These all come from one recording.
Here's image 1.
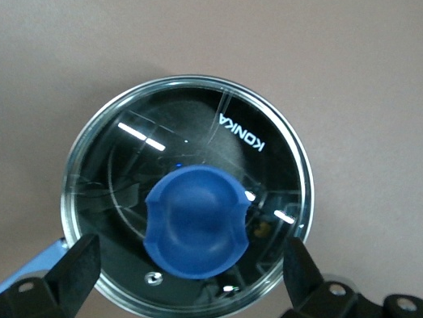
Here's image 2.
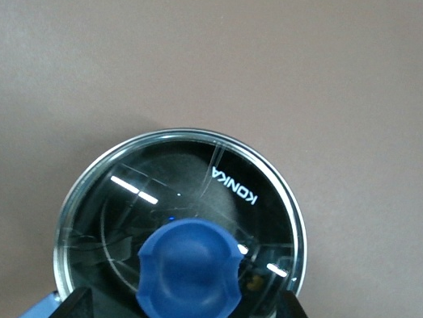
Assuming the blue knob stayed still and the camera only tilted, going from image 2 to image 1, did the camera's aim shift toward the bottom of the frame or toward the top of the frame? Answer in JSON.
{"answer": "toward the bottom of the frame"}
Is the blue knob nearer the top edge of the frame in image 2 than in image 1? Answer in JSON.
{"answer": "no"}
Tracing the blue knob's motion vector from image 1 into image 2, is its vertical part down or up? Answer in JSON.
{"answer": "down"}
